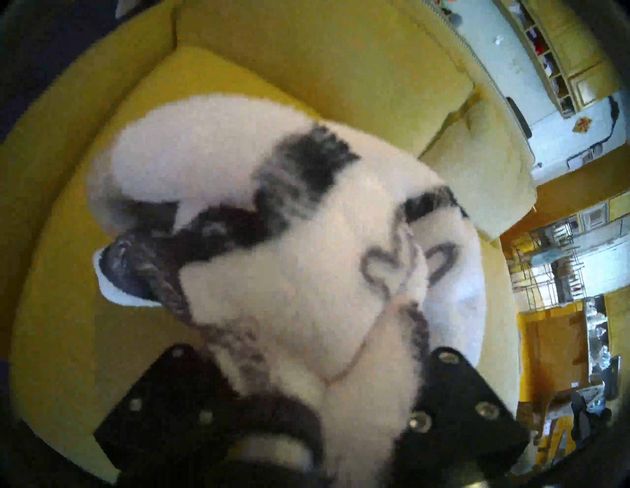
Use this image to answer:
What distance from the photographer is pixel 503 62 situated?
1597mm

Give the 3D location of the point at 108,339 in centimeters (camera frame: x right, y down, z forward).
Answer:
(-17.5, 8.0, 17.2)

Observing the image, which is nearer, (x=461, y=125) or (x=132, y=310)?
(x=132, y=310)

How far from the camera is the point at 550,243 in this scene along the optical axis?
2.455 metres

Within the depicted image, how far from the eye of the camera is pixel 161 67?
292 mm

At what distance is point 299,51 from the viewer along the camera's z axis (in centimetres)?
40.1

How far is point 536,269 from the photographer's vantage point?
3185mm

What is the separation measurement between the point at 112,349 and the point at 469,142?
0.830 m

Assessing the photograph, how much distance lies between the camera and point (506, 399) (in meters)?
0.547

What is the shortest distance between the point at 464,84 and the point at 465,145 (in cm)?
17.3

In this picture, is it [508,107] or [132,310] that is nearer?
[132,310]

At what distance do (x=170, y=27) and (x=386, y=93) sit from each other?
460 millimetres

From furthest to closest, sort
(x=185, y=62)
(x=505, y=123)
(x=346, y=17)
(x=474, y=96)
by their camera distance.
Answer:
(x=505, y=123) → (x=474, y=96) → (x=346, y=17) → (x=185, y=62)

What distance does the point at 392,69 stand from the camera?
1.443 ft

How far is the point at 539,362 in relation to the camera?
9.160 ft

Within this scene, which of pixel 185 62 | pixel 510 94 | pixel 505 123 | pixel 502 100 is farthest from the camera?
pixel 510 94

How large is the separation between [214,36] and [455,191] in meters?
0.735

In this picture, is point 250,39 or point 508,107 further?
point 508,107

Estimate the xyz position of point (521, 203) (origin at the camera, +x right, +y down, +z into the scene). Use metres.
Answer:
(0.768, -0.155, 0.783)

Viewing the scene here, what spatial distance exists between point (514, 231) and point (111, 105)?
4252 mm

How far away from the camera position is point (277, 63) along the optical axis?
0.411 metres

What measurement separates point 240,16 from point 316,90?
7.69 inches

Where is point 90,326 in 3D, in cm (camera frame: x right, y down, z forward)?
(-19.1, 6.9, 16.8)
